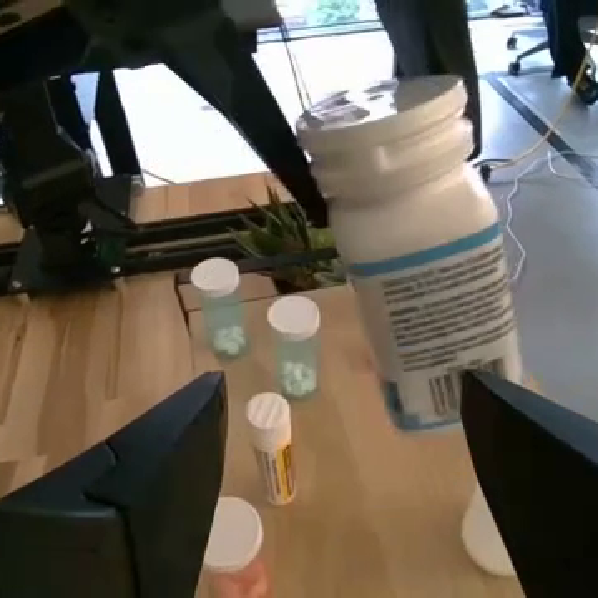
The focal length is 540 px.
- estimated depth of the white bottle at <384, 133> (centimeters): 10.4
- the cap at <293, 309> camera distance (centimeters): 28.0
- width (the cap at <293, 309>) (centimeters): 2.6
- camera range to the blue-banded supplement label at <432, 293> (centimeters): 12.0
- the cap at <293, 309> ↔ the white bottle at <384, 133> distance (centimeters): 18.0
